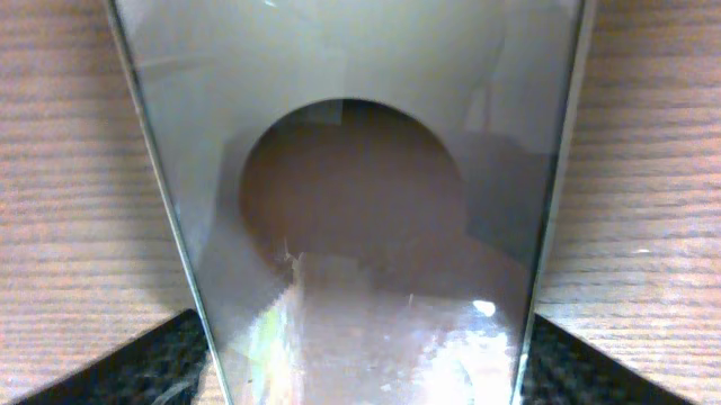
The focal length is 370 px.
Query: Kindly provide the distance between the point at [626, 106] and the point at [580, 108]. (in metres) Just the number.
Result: 0.009
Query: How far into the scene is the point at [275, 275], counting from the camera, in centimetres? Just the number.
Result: 8.8
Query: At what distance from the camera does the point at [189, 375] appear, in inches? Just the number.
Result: 3.5
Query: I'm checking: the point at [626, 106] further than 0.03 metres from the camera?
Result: Yes.
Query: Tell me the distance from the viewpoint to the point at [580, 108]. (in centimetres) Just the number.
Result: 7.0
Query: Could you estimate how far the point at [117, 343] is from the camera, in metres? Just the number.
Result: 0.104
